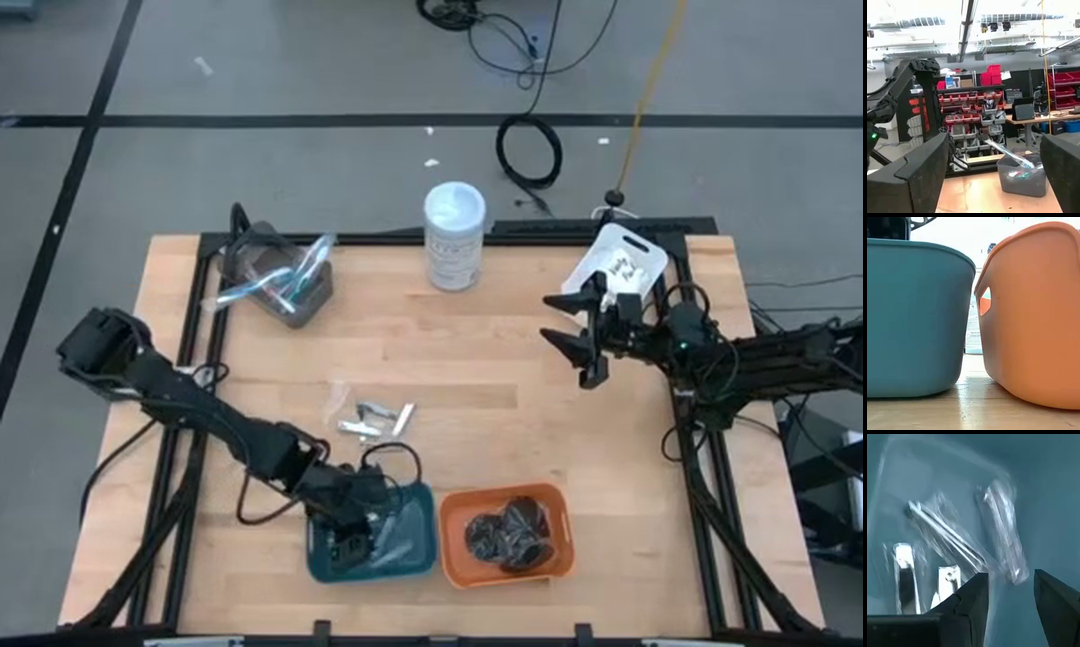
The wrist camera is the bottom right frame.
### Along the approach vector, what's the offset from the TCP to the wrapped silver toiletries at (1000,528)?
Close to 0.064 m.

